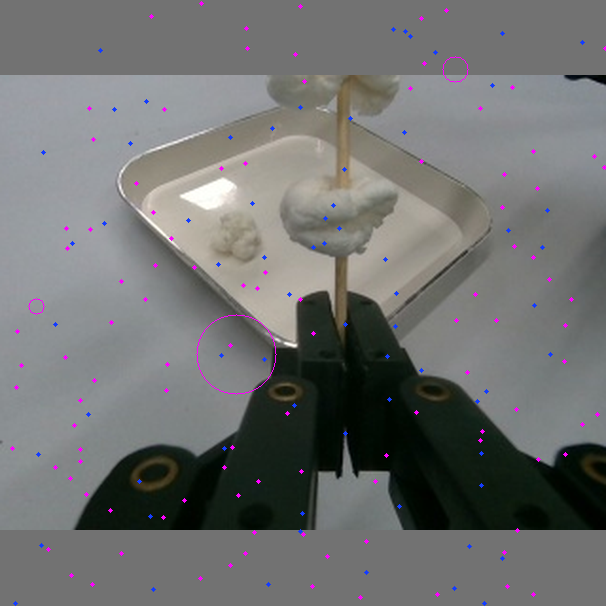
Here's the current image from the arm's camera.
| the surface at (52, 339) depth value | 15.5 centimeters |
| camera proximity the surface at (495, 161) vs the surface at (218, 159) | The surface at (218, 159) |
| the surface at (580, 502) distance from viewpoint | 5.4 centimeters |
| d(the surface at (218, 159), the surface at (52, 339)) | 13.8 centimeters |
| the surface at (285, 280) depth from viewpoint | 18.8 centimeters |
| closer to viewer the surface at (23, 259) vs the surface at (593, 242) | The surface at (23, 259) |
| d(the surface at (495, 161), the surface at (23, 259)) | 29.3 centimeters |
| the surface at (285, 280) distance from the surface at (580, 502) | 14.6 centimeters |
